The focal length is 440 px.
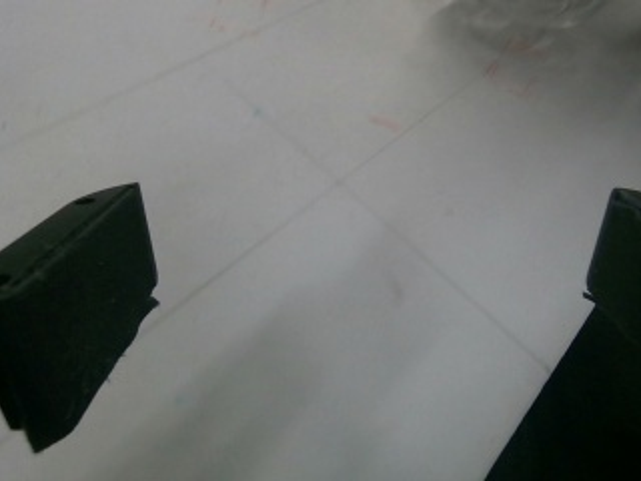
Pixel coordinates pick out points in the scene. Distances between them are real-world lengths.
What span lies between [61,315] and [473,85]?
0.22 m

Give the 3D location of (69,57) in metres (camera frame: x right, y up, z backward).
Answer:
(-0.111, 0.081, -0.198)

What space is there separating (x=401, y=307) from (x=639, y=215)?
96 millimetres

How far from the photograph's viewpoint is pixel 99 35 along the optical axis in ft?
0.68

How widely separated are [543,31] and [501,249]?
16.9 cm

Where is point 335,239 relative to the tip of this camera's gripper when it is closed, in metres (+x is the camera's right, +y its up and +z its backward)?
(-0.005, -0.004, -0.061)

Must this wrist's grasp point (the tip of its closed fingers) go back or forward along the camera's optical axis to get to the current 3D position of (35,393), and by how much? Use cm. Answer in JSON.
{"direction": "back", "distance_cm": 4.6}

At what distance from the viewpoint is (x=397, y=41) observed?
0.771 feet

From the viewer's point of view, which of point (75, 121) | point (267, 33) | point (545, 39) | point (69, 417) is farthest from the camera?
point (545, 39)

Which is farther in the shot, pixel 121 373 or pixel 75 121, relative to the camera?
pixel 75 121

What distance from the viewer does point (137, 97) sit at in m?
0.19

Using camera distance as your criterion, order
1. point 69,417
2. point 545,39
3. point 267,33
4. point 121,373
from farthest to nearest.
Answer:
point 545,39 → point 267,33 → point 121,373 → point 69,417

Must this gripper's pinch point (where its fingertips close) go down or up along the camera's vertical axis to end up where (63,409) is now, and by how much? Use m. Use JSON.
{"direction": "down", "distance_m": 0.029}

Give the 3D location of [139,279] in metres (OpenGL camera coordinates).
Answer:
(-0.032, -0.007, -0.079)

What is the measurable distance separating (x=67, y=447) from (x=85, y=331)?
0.08 m

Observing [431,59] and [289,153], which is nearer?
[289,153]

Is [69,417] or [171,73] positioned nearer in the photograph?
[69,417]

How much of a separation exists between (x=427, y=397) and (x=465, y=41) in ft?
0.66

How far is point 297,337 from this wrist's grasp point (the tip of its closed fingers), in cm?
5.8

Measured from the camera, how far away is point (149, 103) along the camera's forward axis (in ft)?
0.62

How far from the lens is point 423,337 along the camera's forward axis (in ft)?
0.50

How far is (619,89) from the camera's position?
243mm

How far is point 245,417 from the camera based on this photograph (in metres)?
0.13

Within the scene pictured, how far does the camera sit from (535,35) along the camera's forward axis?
0.841 ft

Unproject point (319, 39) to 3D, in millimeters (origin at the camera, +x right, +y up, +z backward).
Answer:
(0, 105, -227)

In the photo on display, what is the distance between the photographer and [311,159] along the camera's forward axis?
187 millimetres
